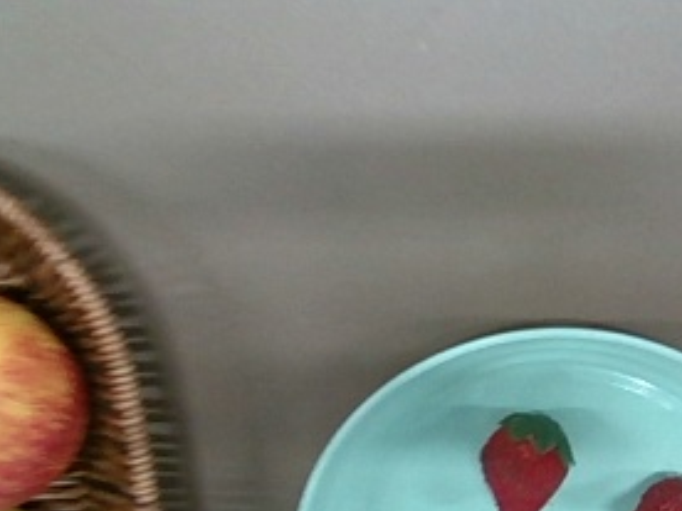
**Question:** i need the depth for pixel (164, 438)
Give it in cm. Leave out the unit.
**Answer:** 38.6

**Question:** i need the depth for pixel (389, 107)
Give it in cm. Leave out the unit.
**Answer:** 33.4

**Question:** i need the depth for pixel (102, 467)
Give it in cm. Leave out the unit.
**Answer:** 37.2

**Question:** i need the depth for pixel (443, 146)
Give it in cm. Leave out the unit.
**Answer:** 33.4

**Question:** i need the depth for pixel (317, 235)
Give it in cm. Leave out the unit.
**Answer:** 35.1

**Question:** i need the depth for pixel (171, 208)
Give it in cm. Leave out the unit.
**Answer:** 35.9

